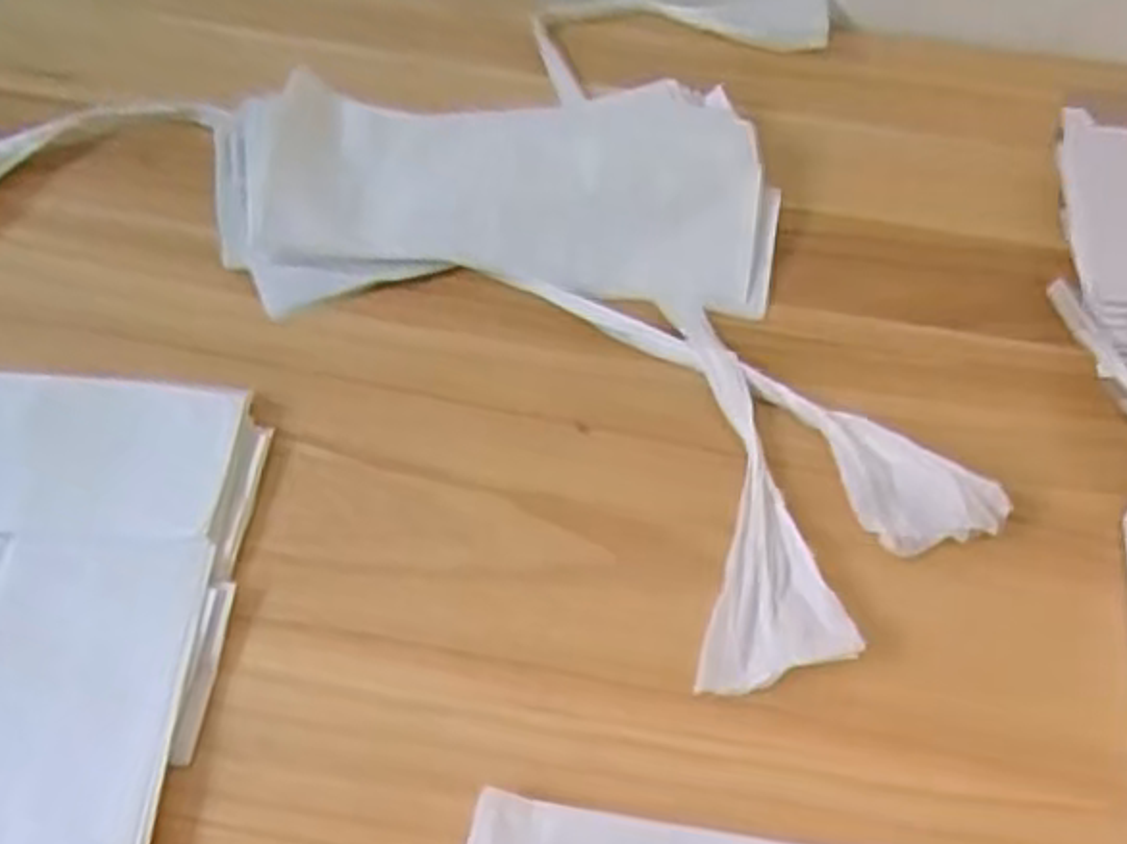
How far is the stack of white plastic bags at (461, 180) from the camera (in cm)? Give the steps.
Edges: (218, 198), (767, 198)
Physical size ≈ 27.8 cm
Size in the image = 767 − 218 = 549 px
Focal length ≈ 1190 px
Distance = focal length × physical size / size in the image = 1190 × 27.8 / 549 = 60.3 cm
